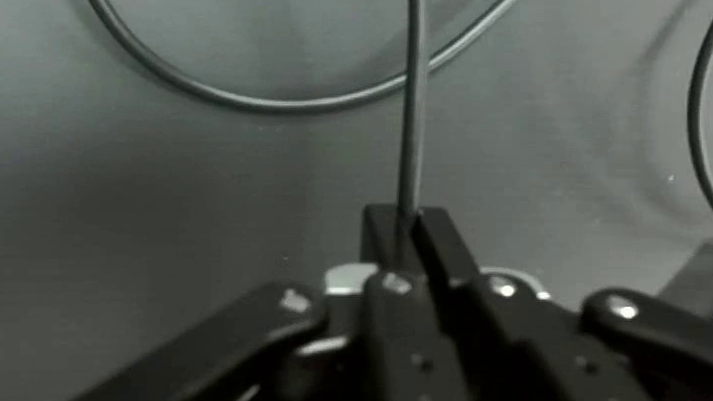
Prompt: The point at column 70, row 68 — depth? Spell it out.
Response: Nine inches

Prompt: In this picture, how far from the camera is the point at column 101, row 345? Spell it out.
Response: Nine inches

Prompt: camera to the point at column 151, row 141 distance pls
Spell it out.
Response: Nine inches

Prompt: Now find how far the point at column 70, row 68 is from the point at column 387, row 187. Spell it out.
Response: Five inches

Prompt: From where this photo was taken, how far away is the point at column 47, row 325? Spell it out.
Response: Nine inches

